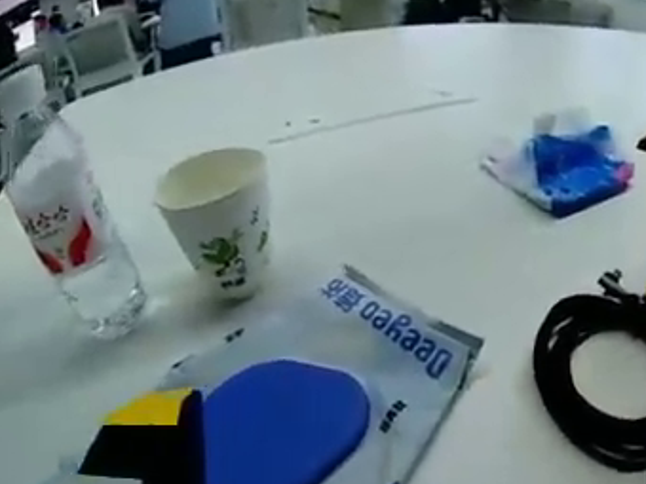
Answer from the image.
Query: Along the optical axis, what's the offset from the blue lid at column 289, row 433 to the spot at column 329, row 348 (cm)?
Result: 3.8
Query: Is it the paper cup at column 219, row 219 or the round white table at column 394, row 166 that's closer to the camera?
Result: paper cup
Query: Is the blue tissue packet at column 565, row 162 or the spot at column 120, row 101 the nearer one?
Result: blue tissue packet at column 565, row 162
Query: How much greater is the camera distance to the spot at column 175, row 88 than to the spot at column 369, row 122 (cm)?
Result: 25.5
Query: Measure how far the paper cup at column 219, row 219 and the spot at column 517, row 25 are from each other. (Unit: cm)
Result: 126.8
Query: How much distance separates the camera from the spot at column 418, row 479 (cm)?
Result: 16.1
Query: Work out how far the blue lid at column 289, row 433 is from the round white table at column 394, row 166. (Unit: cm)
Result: 27.6
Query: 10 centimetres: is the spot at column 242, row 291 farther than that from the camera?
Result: Yes.
